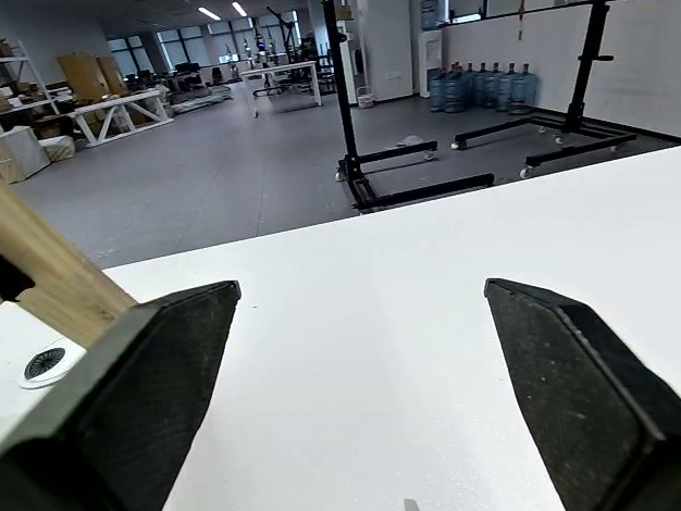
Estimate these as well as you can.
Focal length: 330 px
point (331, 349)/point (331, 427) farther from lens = point (331, 349)
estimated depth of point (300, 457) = 6.2 inches
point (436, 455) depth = 5.8 inches
